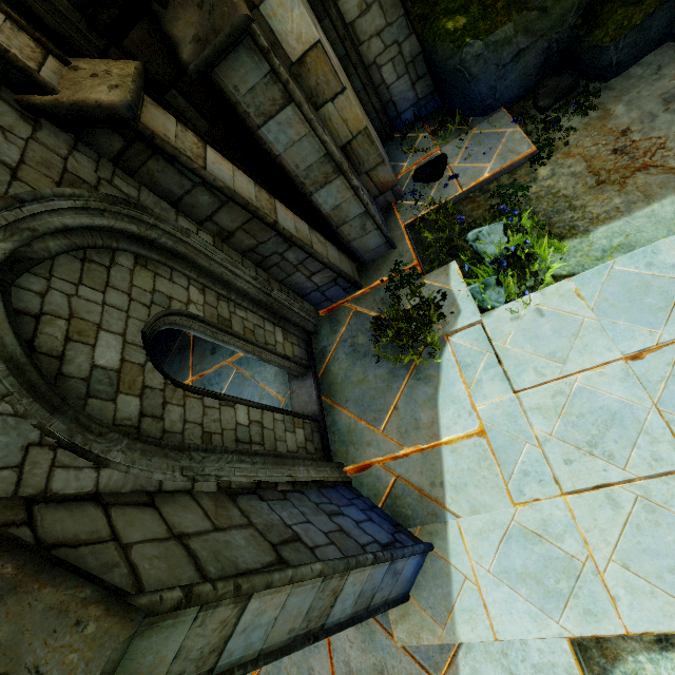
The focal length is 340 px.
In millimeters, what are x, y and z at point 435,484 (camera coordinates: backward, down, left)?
(-4262, 1858, -1232)

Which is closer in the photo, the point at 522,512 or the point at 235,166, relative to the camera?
the point at 522,512

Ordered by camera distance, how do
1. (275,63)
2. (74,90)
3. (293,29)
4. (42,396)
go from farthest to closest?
1. (293,29)
2. (275,63)
3. (74,90)
4. (42,396)

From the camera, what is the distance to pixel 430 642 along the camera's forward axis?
3746mm

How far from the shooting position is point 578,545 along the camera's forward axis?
3.39m

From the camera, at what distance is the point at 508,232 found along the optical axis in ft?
15.9

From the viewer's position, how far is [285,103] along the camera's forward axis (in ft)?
12.7

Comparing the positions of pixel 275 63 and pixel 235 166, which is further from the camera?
pixel 235 166

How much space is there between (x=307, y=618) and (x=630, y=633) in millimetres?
2945

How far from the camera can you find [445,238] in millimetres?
5605

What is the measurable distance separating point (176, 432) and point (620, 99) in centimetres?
729

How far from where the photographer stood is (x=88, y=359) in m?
2.71

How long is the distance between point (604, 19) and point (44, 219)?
23.4 ft

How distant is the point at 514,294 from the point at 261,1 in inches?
178

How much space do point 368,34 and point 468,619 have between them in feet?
26.7

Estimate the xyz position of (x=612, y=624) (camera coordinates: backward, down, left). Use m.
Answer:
(-3.10, 2.64, -2.52)

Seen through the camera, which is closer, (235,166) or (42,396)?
(42,396)

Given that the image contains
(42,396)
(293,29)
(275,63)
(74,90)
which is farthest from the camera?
(293,29)

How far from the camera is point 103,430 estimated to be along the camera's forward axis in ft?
7.83

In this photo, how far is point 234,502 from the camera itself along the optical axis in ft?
9.36

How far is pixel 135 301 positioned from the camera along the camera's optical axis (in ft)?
10.9

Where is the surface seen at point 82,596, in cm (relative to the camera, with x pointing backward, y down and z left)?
(-139, 107, 105)

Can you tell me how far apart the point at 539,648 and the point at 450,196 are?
232 inches
